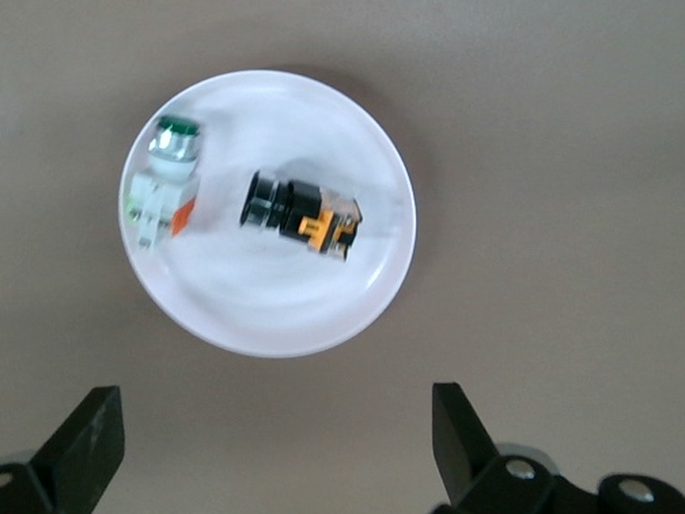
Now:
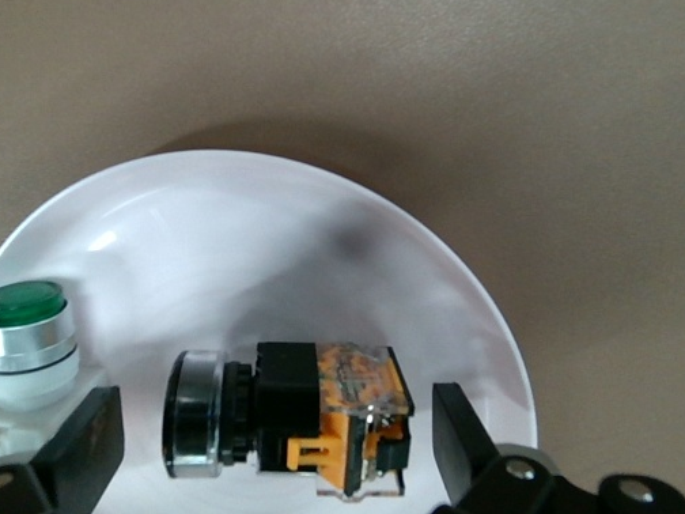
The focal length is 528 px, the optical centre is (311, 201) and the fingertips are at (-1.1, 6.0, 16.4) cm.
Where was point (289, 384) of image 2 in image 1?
[308, 194]
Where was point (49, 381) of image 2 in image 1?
[182, 168]
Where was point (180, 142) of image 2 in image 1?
[275, 66]
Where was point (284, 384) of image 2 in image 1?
[306, 193]
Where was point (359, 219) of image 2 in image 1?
[357, 128]
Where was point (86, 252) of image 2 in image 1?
[212, 110]
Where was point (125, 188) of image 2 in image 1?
[243, 83]
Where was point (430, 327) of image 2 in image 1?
[377, 193]
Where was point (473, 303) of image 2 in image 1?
[401, 187]
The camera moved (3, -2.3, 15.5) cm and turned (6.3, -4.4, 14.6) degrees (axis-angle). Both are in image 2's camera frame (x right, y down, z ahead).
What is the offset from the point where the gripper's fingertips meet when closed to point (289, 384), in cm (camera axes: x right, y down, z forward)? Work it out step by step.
Same point in image 1: (308, 194)
Lens distortion: small
With the camera's turn undone = (308, 194) rotated by (-6.3, 4.4, -14.6) degrees = (354, 247)
Shift in y = 247 - 384 = -137 px
Pixels from centre = 247 - 201 = 46 px
Depth = (focal length · move down - pixels from centre · move ahead) / shift = (528 · (-2.3) - 46 · 15.5) / (-137) = (-1214.4 - 713) / (-137) = -1927.4 / (-137) = 14.1 cm
Right of the camera = (x - centre x) · depth / focal length = (289 - 311) · 14.1 / 528 = -0.6 cm
Down from the camera = (y - centre y) · depth / focal length = (384 - 201) · 14.1 / 528 = 4.9 cm
Offset = (right, down, depth) - fingertips = (-0.6, 4.9, 14.1) - (-1.1, 6.0, 16.4) = (0.5, -1.1, -2.3) cm
Between the fingers? maybe
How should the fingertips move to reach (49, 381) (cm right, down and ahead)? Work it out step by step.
Same point in image 1: (182, 168)
Lens distortion: small
With the camera's turn undone = (182, 168) rotated by (-6.3, 4.4, -14.6) degrees = (227, 254)
Shift in x = 227 - 49 = 178 px
Pixels from centre = 227 - 311 = -84 px
Depth = (focal length · move right - pixels from centre · move ahead) / shift = (528 · 3 - (-84) · 15.5) / 178 = (1584 - (-1302)) / 178 = 2886 / 178 = 16.2 cm
Right of the camera = (x - centre x) · depth / focal length = (49 - 311) · 16.2 / 528 = -8.0 cm
Down from the camera = (y - centre y) · depth / focal length = (381 - 201) · 16.2 / 528 = 5.5 cm
Offset = (right, down, depth) - fingertips = (-8.0, 5.5, 16.2) - (-1.1, 6.0, 16.4) = (-6.9, -0.5, -0.2) cm
Between the fingers? no
